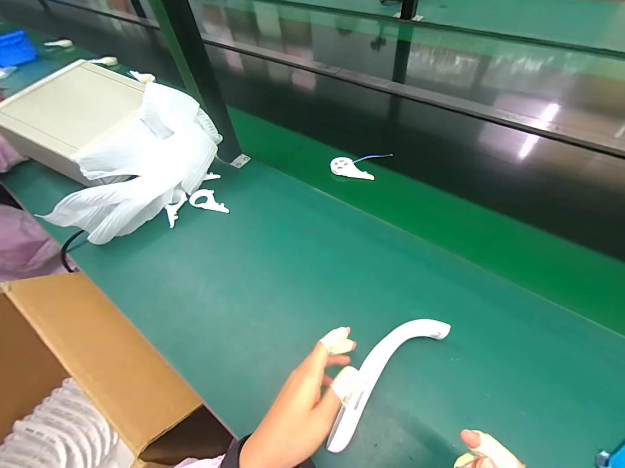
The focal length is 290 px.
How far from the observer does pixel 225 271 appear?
1.619ft

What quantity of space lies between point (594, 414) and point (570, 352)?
0.072 m

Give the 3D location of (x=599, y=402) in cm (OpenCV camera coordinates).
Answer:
(34.3, 20.2, 34.5)

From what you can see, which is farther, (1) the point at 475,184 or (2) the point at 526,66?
(1) the point at 475,184

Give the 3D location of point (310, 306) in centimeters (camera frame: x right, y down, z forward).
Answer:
(-0.3, 11.1, 44.3)

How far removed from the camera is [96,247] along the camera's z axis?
52.7 cm

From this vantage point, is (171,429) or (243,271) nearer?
(171,429)

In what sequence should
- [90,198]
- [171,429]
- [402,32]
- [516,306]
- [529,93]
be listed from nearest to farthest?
[171,429] → [516,306] → [90,198] → [402,32] → [529,93]

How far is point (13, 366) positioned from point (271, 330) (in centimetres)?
55.2

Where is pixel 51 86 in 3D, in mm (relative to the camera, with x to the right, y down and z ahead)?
(-596, -336, 658)

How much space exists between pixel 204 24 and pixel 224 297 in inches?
98.42

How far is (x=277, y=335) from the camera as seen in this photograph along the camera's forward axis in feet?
1.361

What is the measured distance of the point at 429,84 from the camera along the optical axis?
5.100 feet

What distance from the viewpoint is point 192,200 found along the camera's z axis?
593 mm

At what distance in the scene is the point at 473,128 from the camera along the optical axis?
66.83 inches

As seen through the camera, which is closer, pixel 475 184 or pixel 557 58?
pixel 557 58

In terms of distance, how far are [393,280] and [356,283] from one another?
59 mm

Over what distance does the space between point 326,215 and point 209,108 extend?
0.304 metres

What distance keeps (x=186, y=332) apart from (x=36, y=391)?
0.476m

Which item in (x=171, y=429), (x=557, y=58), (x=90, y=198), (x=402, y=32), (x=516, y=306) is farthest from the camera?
(x=557, y=58)

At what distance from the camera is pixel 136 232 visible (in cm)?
55.5

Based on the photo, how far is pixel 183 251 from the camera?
526mm

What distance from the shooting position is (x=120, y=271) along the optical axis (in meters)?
0.494
